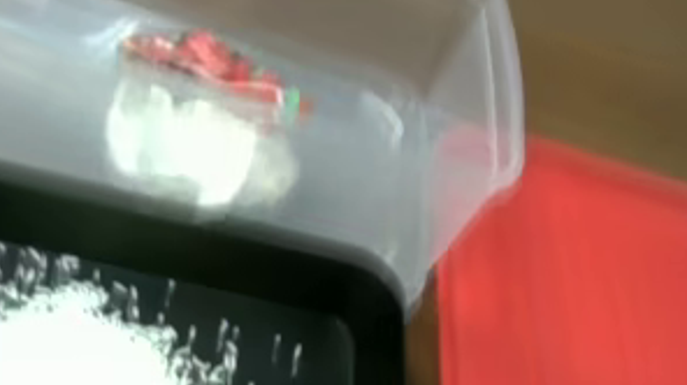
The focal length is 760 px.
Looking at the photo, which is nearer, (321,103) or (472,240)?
(472,240)

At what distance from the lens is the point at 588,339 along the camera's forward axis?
1.306 feet

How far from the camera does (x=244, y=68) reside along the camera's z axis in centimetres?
41.4

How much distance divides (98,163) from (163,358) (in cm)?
8.6

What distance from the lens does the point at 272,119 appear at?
0.939 ft

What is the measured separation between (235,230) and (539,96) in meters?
0.31

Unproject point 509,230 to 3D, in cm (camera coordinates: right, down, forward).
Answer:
(9.7, 2.3, 43.7)

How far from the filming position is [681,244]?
482 mm

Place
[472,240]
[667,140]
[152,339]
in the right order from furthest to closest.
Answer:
[667,140], [472,240], [152,339]

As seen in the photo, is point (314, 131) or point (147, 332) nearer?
point (314, 131)

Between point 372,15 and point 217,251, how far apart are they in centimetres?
19.5

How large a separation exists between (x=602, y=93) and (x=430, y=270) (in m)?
0.28

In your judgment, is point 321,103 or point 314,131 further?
point 321,103

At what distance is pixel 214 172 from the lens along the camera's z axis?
12.37 inches

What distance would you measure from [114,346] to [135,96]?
103 millimetres

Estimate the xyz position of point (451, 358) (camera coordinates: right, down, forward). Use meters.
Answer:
(0.052, 0.080, 0.359)

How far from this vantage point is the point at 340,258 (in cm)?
33.8

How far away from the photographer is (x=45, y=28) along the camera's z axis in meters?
0.42

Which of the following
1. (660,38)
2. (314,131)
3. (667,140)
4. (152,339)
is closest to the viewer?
(314,131)

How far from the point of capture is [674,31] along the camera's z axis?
65.2 centimetres

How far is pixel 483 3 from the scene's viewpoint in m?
0.42

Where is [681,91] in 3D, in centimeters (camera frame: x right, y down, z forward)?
(28.8, -8.6, 63.4)

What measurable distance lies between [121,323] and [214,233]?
0.177ft
